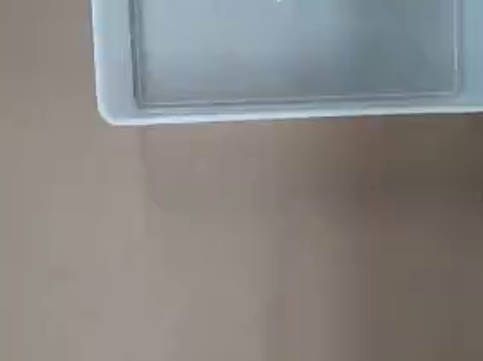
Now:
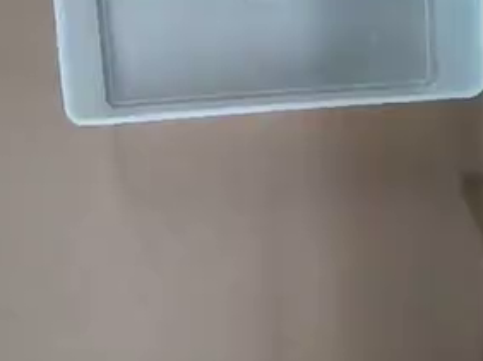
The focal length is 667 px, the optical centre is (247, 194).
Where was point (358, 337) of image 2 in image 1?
[375, 345]
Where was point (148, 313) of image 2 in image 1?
[167, 314]
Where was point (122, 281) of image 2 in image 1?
[143, 281]
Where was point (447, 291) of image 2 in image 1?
[466, 302]
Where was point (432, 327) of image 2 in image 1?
[449, 337]
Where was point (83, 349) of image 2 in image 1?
[101, 347]
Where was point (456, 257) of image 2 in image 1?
[475, 268]
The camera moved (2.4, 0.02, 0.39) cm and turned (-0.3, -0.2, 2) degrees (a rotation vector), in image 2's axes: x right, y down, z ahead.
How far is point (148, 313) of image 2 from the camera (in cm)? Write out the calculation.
Match in image 1: (167, 314)
Lens distortion: small
Without the rotation = (167, 314) rotated by (0.3, 0.2, -2) degrees = (174, 313)
Shift in x = 174 - 148 = 26 px
Pixels from centre = 174 - 247 = -73 px
Depth = (focal length * move right - pixels from centre * move ahead) / shift = (667 * 2.4 - (-73) * 0.39) / 26 = (1600.8 - (-28.47)) / 26 = 1629.27 / 26 = 62.7 cm
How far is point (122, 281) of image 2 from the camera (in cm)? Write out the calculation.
Match in image 1: (143, 281)
Lens distortion: small
Without the rotation = (143, 281) rotated by (0.3, 0.2, -2) degrees = (148, 281)
Shift in x = 148 - 122 = 26 px
Pixels from centre = 148 - 247 = -99 px
Depth = (focal length * move right - pixels from centre * move ahead) / shift = (667 * 2.4 - (-99) * 0.39) / 26 = (1600.8 - (-38.61)) / 26 = 1639.41 / 26 = 63.1 cm
